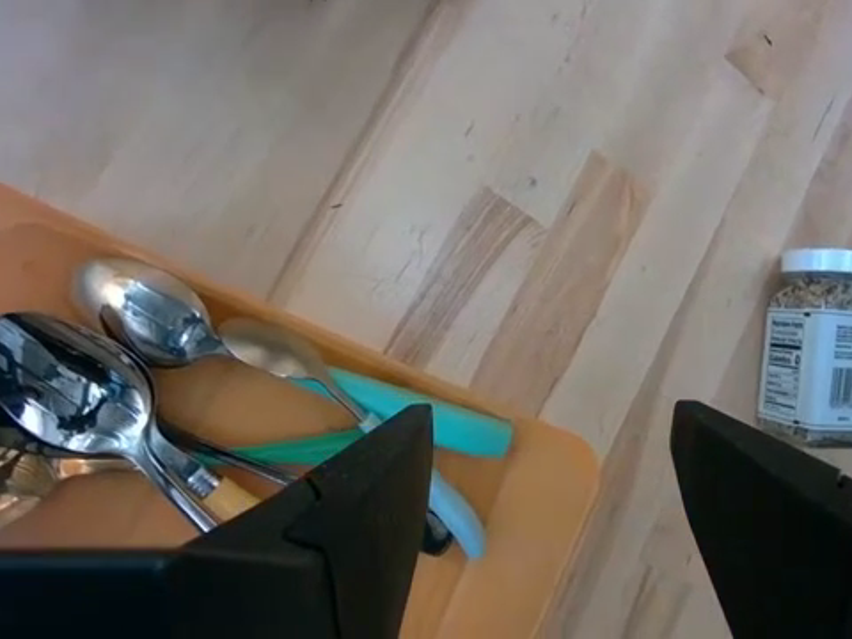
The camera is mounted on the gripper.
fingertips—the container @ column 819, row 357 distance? 24.5 cm
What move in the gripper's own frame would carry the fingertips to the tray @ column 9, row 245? Left by 19.6 cm, up by 1.0 cm, forward by 11.5 cm
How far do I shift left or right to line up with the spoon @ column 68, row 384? Left by 16.0 cm
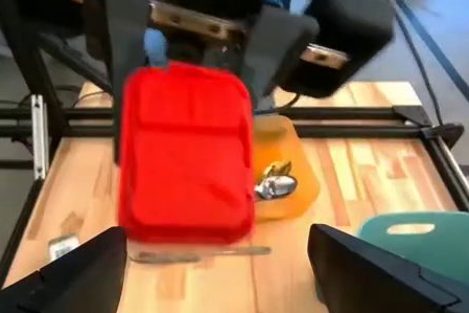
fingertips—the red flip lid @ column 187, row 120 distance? 4.4 cm
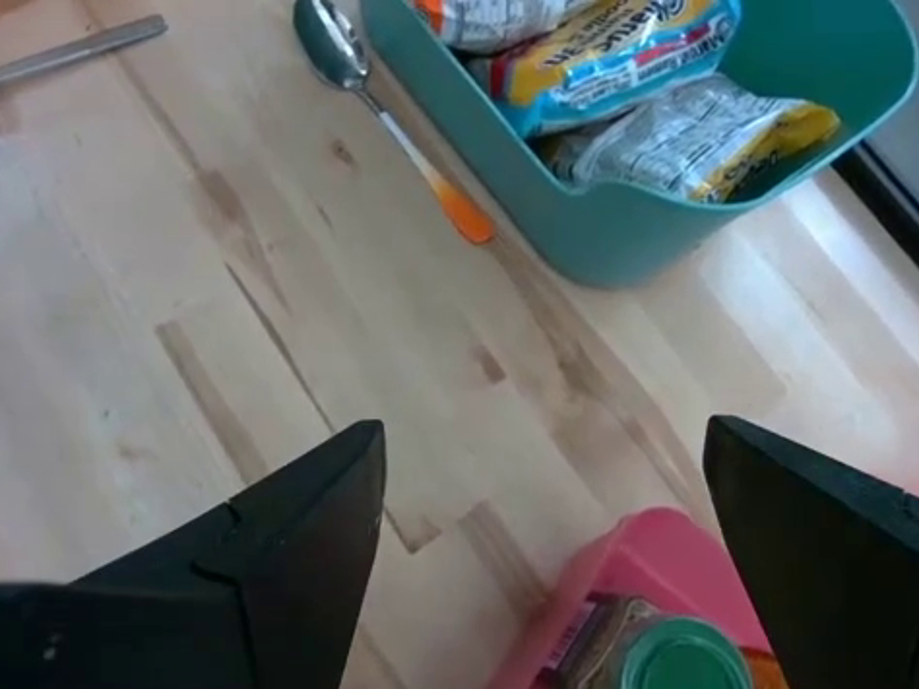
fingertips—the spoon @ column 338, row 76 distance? 31.2 cm
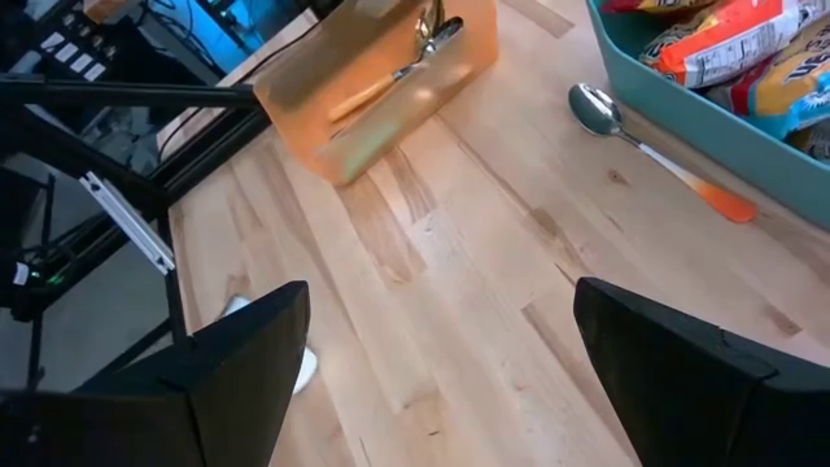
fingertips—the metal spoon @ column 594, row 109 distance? 30.9 cm
